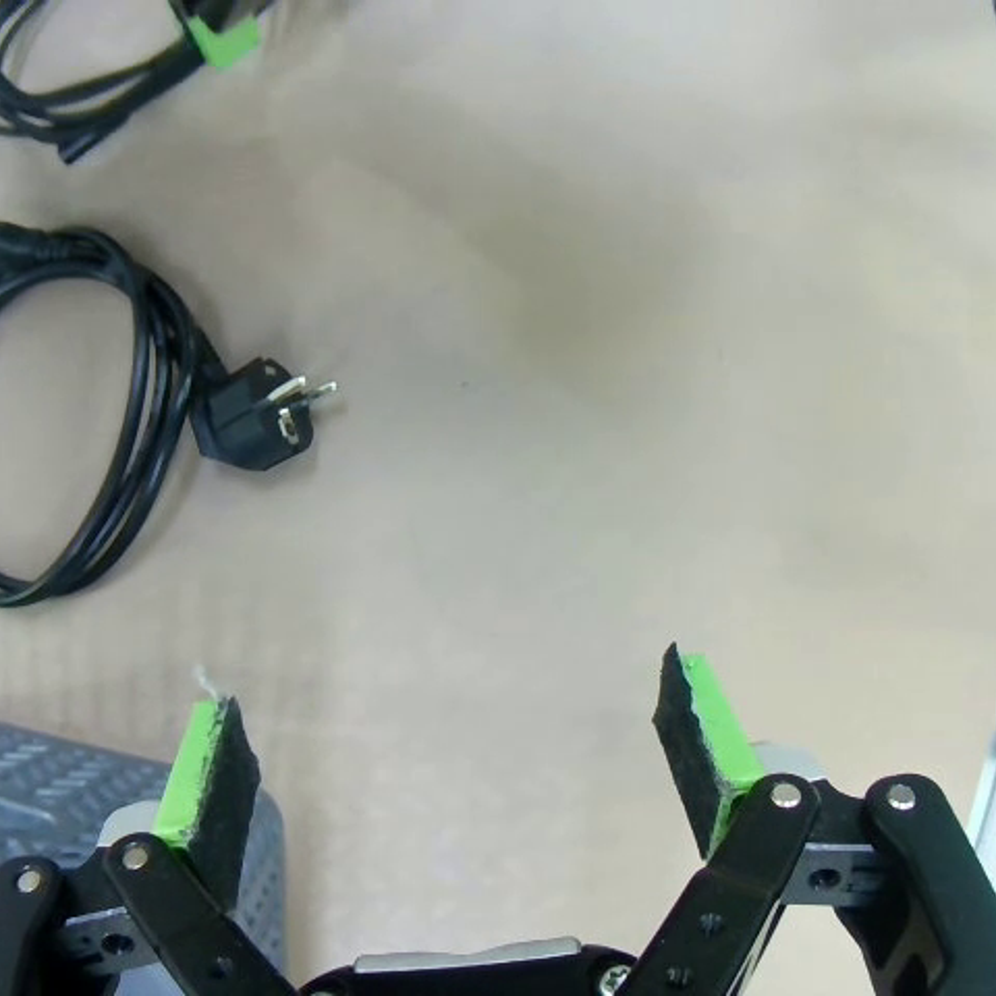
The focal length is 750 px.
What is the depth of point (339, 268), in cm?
27.9
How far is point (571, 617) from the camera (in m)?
0.279
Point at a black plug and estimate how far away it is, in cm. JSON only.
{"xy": [250, 413], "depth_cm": 25.2}
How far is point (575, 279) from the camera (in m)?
0.276
